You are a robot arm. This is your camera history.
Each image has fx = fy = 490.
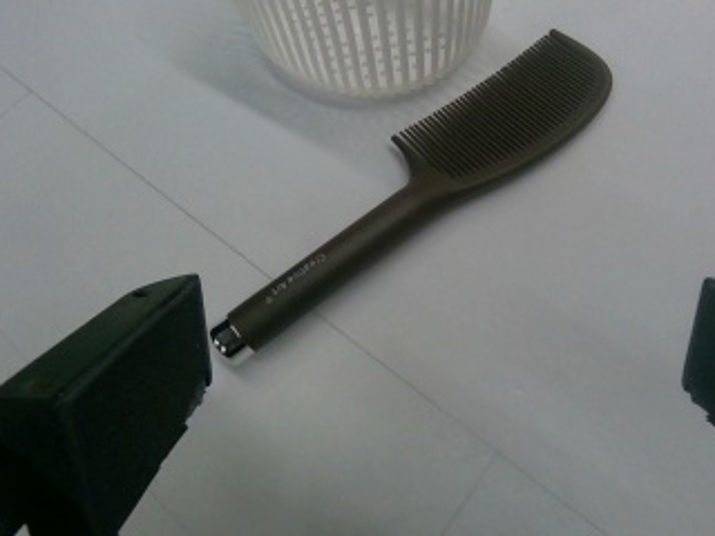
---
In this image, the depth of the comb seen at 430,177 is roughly 21cm.
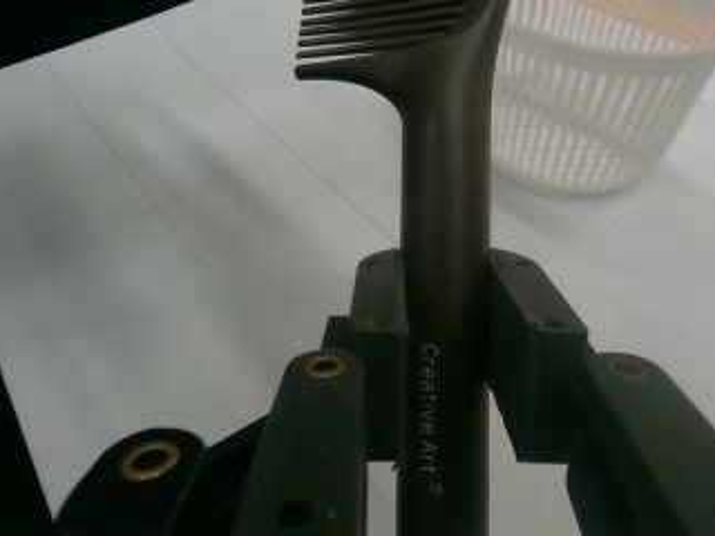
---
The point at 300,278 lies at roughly 27cm from the camera.
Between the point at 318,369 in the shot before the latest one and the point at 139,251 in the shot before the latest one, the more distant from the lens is the point at 139,251 in the shot before the latest one.
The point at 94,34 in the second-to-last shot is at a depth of 29cm.
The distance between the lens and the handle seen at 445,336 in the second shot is 9cm.
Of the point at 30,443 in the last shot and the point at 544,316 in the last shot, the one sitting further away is the point at 30,443 in the last shot.
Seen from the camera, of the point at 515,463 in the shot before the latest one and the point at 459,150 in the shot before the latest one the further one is the point at 459,150 in the shot before the latest one.
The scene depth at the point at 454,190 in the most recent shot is 8cm.
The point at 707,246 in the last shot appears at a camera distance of 25cm.
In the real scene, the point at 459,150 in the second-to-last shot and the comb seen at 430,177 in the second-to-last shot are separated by 2cm, point to point.
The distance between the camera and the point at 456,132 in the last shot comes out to 8cm.
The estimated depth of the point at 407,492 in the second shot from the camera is 9cm.
